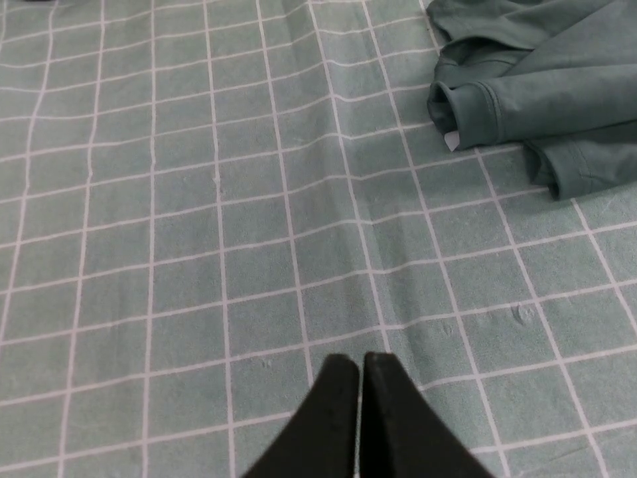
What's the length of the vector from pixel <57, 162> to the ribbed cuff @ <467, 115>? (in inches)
12.1

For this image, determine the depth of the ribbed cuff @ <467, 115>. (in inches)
15.0

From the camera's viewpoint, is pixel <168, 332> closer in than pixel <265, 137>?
Yes.

